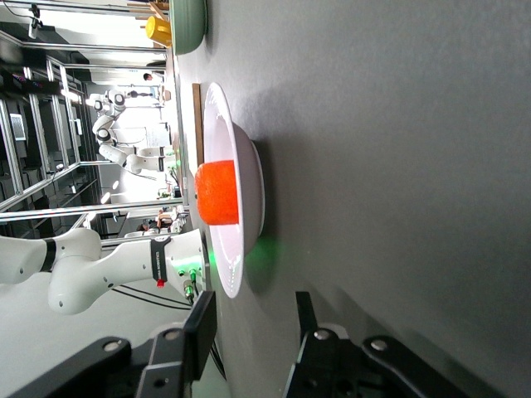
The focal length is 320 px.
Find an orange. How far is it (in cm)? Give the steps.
Location: (217, 193)
Endpoints: (213, 162), (220, 224)
Span in pixels = √((220 − 213)² + (224 − 162)²) = 62 px
Real span ≈ 6.1 cm
Depth = focal length × real span ÷ span in pixels = 320 × 6.1 ÷ 62 = 31.5 cm
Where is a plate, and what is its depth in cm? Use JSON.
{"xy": [241, 249], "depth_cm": 24.5}
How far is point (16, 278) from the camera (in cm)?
72.6
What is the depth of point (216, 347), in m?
0.805
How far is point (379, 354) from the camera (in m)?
0.103
